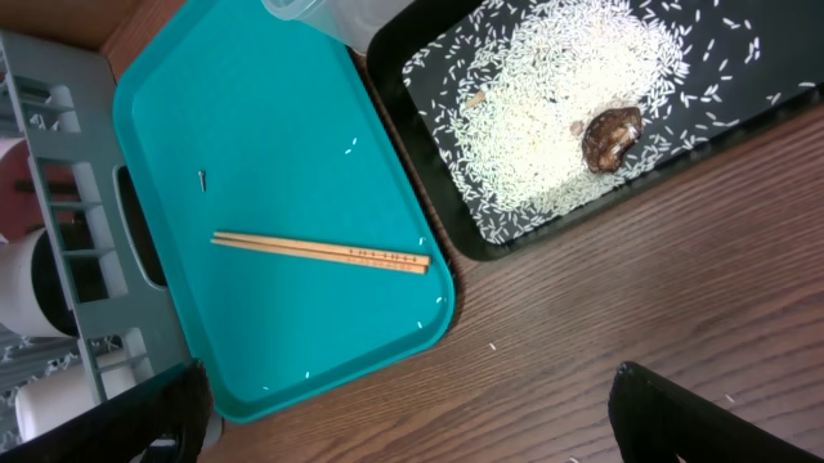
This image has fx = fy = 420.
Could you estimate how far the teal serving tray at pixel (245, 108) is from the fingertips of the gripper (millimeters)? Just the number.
392
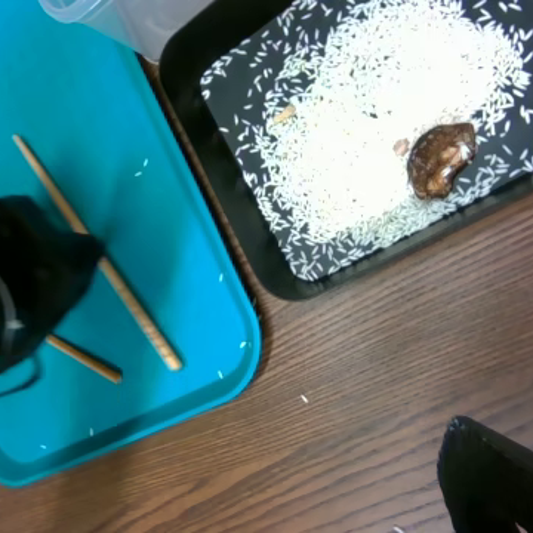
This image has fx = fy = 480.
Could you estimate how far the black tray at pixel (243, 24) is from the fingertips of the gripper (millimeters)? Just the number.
292
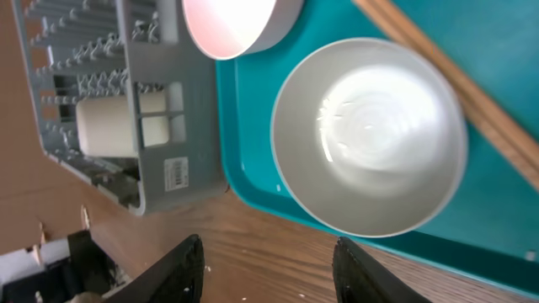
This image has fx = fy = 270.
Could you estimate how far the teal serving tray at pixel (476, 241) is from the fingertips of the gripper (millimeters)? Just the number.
155
